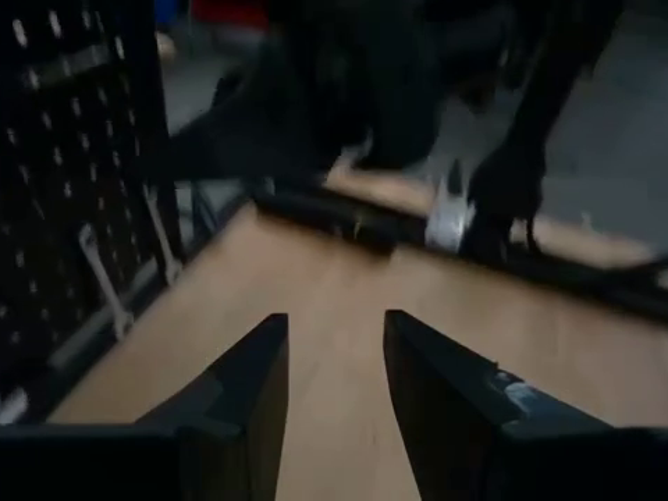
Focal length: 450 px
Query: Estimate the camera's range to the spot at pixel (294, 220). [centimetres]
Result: That's 69.0 centimetres.
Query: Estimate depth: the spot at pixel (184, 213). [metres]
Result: About 0.631 metres from the camera.
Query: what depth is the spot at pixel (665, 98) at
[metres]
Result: I'd estimate 4.068 metres.
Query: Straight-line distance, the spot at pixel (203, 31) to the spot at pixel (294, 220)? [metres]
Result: approx 3.341 metres
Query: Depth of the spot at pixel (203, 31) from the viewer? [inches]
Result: 134.9 inches or so.
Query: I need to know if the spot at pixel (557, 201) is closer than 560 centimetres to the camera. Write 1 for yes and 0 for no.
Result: 1
